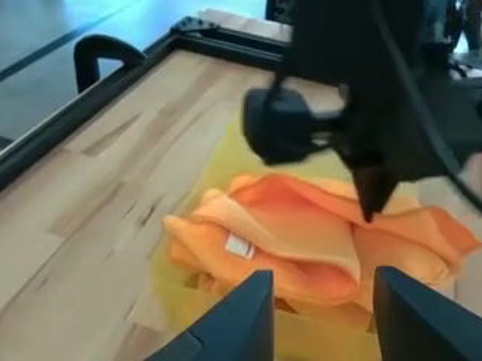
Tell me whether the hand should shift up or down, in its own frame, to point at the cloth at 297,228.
Down.
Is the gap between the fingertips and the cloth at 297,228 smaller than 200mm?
No.
